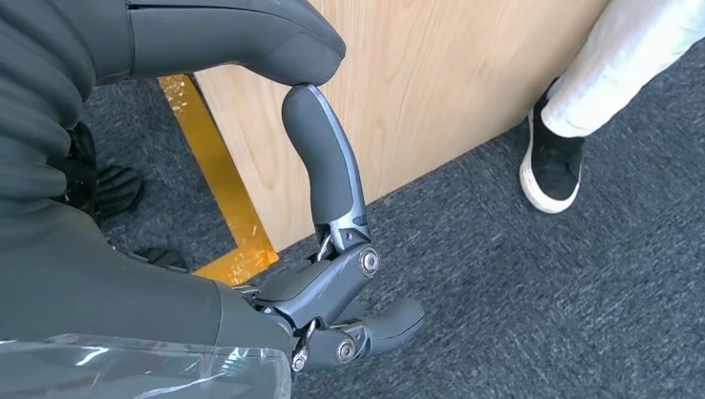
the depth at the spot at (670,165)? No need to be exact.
90 centimetres.
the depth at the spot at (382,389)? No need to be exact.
72 centimetres.
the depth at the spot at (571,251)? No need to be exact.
82 centimetres.
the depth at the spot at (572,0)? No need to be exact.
53 centimetres.
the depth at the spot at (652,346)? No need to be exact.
77 centimetres.
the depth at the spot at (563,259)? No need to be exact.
82 centimetres.
